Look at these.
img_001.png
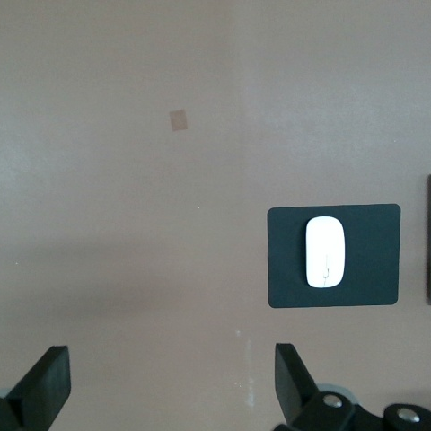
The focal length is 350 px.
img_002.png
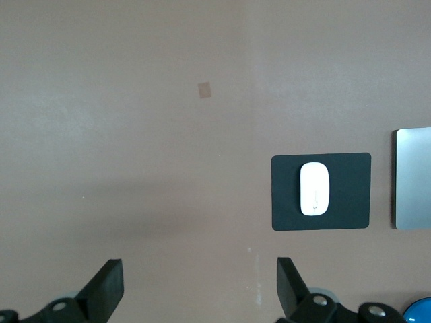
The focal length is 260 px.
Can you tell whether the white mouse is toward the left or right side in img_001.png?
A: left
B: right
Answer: B
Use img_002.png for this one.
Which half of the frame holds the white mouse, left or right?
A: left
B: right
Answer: B
